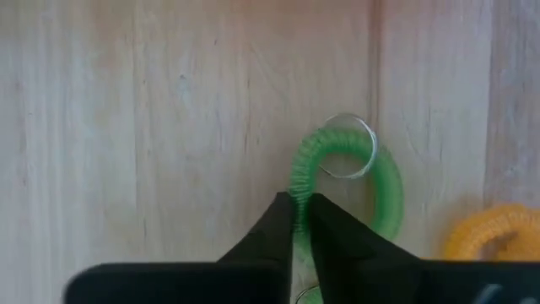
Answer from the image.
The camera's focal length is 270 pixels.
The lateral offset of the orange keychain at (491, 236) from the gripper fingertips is 6.7 cm right.
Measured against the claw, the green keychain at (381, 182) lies right.
